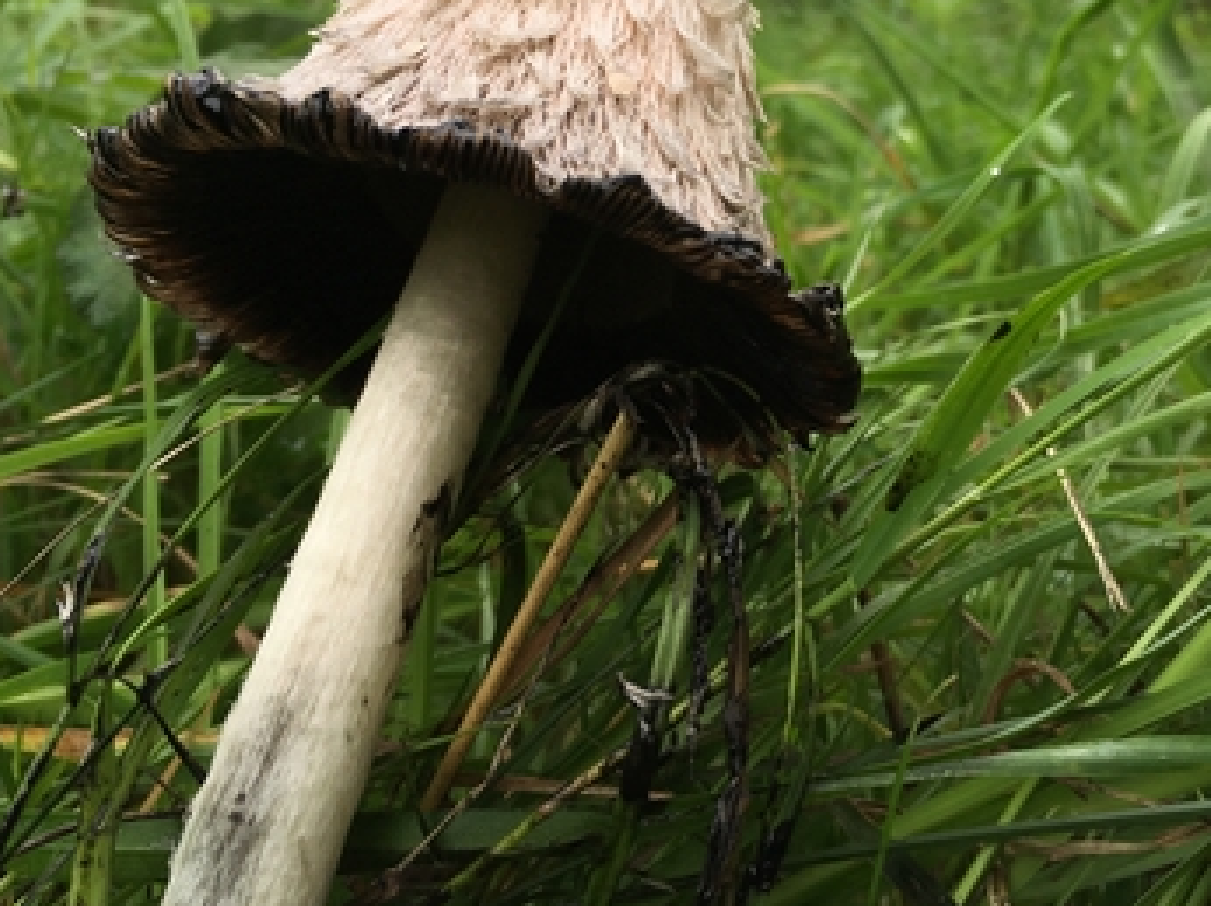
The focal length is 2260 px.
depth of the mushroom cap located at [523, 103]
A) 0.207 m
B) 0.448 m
A
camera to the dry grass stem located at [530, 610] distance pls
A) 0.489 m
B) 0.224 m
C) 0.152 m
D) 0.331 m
B
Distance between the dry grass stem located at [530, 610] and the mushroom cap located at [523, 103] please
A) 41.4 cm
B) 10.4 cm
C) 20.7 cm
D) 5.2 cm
D
